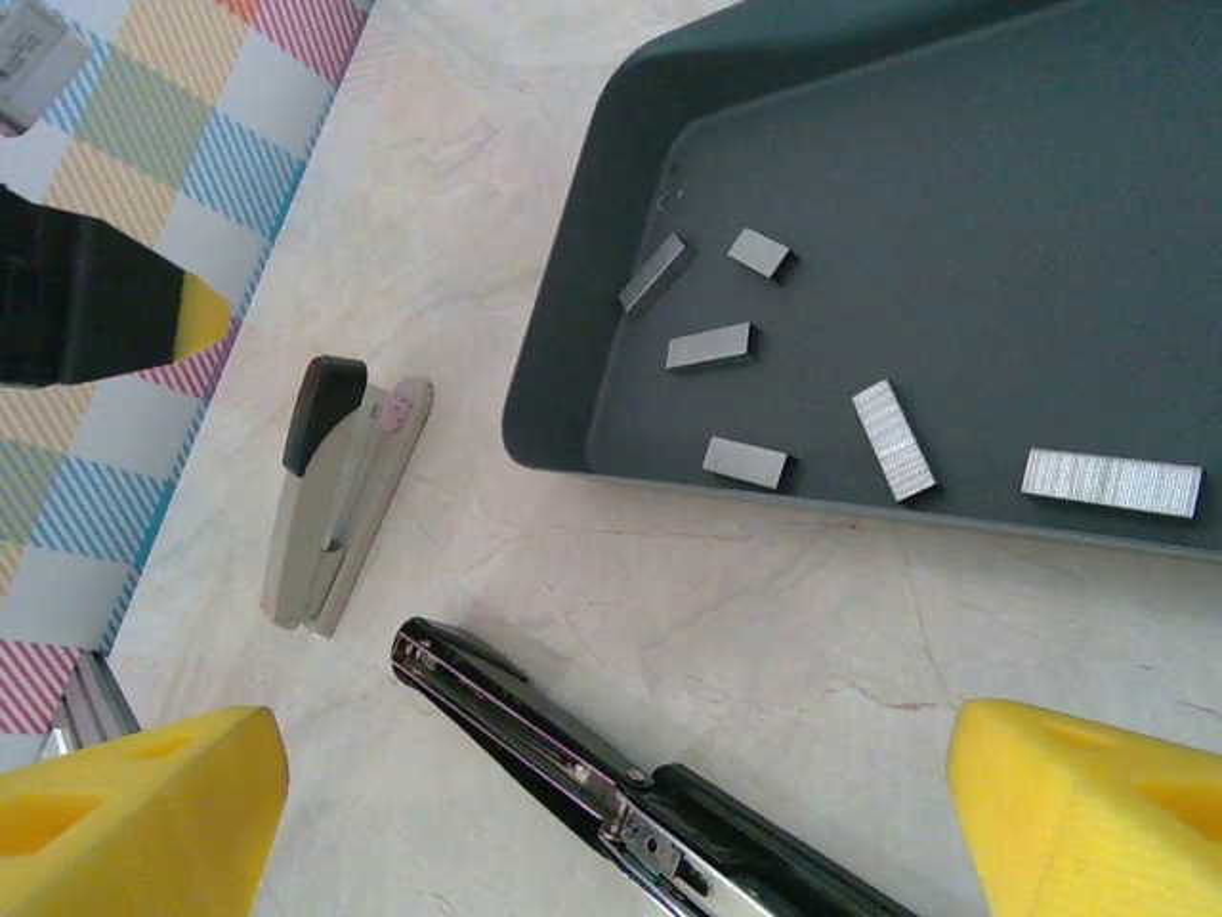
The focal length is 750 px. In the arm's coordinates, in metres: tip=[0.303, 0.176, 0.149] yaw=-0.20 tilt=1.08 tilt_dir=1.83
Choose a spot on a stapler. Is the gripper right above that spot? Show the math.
Stapler: pixel (354, 430)
Where the gripper would land: (958, 783)
Gap right in the picture ~ -0.261 m
Gap up in the picture ~ 0.180 m
Picture right, in the arm's axes = (cos(yaw), sin(yaw)) = (cos(-0.20), sin(-0.20)) = (0.980, -0.199)
Picture up, in the arm's axes = (-sin(yaw), cos(yaw)) = (0.199, 0.980)
Move = gap right * picture right + gap up * picture up = -0.261 * (0.980, -0.199) + 0.180 * (0.199, 0.980) = (-0.220, 0.228) m
Goal = tip + move = (0.303, 0.176) + (-0.220, 0.228) = (0.083, 0.404) m
Length of the move = sqrt((-0.220)**2 + 0.228**2) = 0.317 m
Lined up (within 0.02 m)? 0.317 >= 0.02, so no
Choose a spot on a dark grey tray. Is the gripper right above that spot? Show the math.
Dark grey tray: pixel (986, 176)
Where the gripper would land: (958, 783)
Gap right in the picture ~ 0.046 m
Gap up in the picture ~ 0.171 m
Picture right, in the arm's axes = (cos(yaw), sin(yaw)) = (cos(-0.20), sin(-0.20)) = (0.980, -0.199)
Picture up, in the arm's axes = (-sin(yaw), cos(yaw)) = (0.199, 0.980)
Move = gap right * picture right + gap up * picture up = 0.046 * (0.980, -0.199) + 0.171 * (0.199, 0.980) = (0.079, 0.158) m
Goal = tip + move = (0.303, 0.176) + (0.079, 0.158) = (0.382, 0.334) m
Length of the move = sqrt(0.079**2 + 0.158**2) = 0.177 m
Lined up (within 0.02 m)? 0.177 >= 0.02, so no
